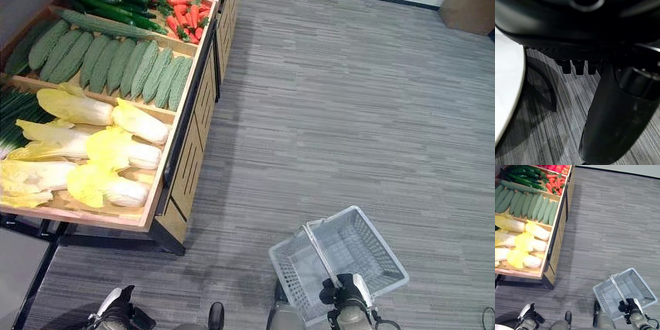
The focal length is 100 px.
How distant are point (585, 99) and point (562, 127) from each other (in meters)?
0.212

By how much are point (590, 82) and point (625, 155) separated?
1.463ft

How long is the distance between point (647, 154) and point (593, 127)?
63.7 cm

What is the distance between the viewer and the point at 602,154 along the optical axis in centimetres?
7.1

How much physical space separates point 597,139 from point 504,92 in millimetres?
264

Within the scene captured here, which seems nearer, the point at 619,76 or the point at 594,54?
the point at 619,76

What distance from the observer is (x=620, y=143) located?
5.9cm

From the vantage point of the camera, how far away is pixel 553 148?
55.5 centimetres

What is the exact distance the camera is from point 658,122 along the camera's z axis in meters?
0.536

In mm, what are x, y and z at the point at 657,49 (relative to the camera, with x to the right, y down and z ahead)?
(42, -17, 51)

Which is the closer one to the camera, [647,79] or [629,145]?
[647,79]

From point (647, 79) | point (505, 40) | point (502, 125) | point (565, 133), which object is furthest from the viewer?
point (565, 133)

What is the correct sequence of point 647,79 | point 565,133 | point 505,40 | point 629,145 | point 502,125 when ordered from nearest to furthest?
point 647,79 < point 629,145 < point 502,125 < point 505,40 < point 565,133

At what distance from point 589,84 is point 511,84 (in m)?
0.491

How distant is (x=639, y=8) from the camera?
0.137 feet

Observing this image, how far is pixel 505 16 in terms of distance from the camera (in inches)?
1.96

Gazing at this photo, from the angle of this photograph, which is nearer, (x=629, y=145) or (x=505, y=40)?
(x=629, y=145)

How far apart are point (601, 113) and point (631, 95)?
0.073 ft

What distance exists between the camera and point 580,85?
69.8cm

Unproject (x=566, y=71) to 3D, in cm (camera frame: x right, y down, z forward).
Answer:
(-1.6, -1.6, 15.8)

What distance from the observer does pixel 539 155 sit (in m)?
0.547

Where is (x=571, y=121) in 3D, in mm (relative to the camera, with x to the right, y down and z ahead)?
(-30, 227, 606)

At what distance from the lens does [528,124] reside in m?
0.620
